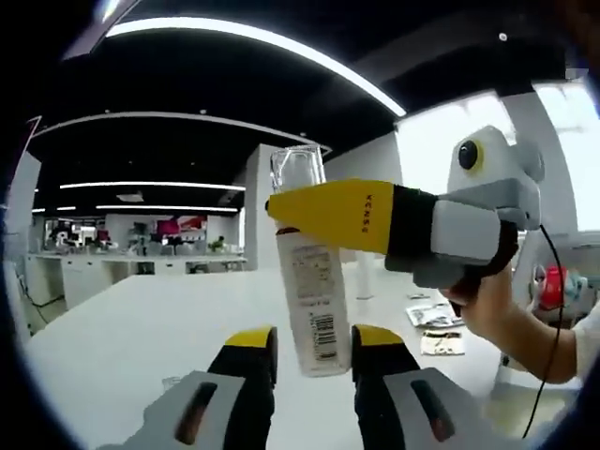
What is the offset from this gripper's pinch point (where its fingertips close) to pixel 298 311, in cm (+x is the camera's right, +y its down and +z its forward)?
(-0.3, -1.5, -3.5)

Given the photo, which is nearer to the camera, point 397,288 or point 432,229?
point 432,229

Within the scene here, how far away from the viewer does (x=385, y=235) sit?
65 mm

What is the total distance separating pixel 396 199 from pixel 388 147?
2906 mm

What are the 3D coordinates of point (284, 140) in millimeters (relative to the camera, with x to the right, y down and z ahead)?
(-418, -1573, 2954)

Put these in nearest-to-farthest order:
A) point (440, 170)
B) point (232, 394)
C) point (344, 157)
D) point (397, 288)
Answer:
point (232, 394) < point (397, 288) < point (440, 170) < point (344, 157)

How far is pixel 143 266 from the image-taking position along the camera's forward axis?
2.131 m

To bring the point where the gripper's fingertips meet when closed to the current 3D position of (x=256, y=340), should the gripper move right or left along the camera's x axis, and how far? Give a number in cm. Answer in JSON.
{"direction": "left", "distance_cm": 2.4}

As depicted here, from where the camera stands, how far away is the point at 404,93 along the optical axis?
1.745m

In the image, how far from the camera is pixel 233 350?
0.247 feet

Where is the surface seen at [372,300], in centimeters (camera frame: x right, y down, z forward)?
(16.1, 16.5, 47.5)

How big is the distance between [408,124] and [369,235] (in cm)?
284.0

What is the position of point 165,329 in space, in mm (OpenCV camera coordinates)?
(-256, 165, 253)

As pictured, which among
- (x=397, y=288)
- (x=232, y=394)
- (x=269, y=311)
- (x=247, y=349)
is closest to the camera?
(x=232, y=394)

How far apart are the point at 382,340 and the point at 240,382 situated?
6.4 centimetres

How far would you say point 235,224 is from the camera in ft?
15.933

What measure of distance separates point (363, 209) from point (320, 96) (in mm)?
2590

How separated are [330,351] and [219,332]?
280 mm

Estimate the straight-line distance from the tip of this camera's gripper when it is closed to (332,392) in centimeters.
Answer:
10.9

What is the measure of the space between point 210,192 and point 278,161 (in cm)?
539.6

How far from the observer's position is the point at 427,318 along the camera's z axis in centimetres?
29.3

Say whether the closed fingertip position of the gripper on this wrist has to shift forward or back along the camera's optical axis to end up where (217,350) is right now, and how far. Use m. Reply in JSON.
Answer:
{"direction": "forward", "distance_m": 0.101}

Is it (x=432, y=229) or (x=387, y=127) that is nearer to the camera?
(x=432, y=229)

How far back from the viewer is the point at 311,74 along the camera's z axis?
5.392 feet

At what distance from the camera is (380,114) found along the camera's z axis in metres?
2.273

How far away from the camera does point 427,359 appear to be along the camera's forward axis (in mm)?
178

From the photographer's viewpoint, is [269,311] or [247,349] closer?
[247,349]
